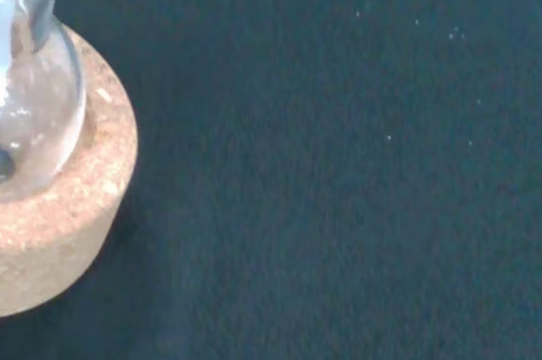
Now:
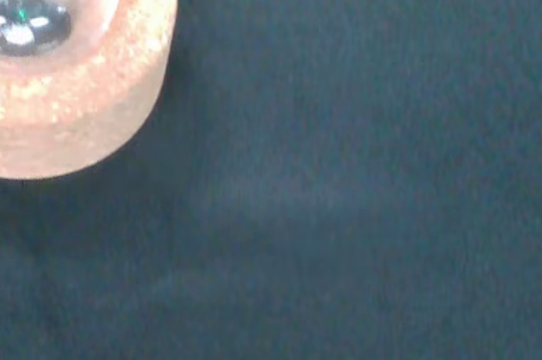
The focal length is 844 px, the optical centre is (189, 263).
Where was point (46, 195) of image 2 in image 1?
out of view
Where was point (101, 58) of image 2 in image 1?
[54, 195]
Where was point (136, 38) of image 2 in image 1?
[92, 180]
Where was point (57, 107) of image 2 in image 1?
out of view
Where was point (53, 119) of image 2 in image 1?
out of view
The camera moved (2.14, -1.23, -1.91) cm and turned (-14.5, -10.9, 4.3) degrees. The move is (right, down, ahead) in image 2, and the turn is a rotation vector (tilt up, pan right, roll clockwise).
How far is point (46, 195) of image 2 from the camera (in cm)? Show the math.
Match in image 1: out of view, so can't triangulate
Estimated depth ≈ 21.6 cm
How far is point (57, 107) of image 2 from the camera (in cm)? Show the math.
Match in image 1: out of view, so can't triangulate
Estimated depth ≈ 19.0 cm
